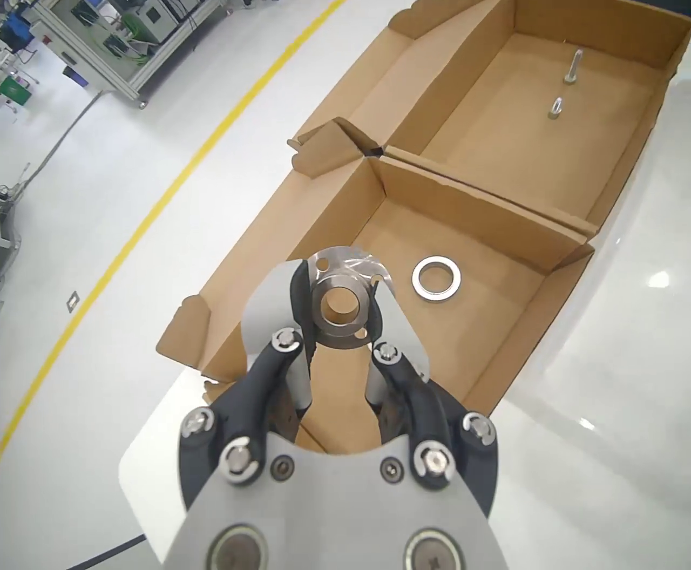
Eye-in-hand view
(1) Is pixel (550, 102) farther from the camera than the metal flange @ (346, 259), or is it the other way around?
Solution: Probably pixel (550, 102).
